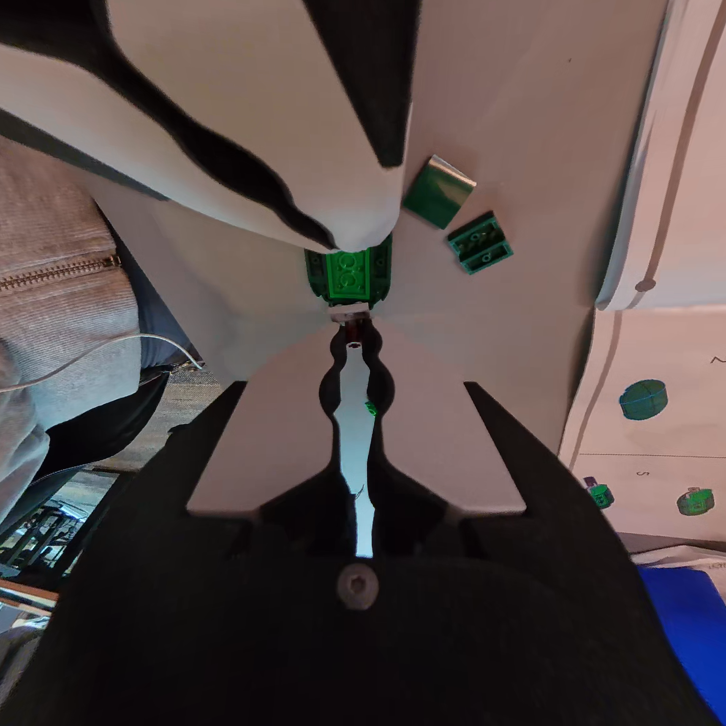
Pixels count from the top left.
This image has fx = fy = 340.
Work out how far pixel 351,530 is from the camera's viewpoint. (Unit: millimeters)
274
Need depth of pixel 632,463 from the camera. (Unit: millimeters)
186
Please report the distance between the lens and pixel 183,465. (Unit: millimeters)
71
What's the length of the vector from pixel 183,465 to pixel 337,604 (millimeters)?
43
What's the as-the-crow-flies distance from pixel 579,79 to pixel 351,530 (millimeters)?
286
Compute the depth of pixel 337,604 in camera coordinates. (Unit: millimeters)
49
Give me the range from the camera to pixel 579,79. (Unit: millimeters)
83
